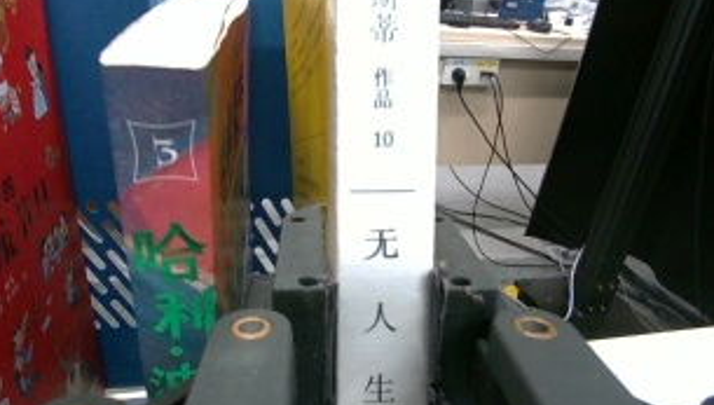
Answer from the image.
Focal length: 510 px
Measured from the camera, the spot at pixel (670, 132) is 127.8 cm away.
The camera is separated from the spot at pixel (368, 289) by 8.3 cm.
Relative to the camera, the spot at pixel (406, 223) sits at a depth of 8.3 cm.
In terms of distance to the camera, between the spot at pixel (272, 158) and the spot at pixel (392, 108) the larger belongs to the spot at pixel (272, 158).
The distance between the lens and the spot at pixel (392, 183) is 8.2 cm.
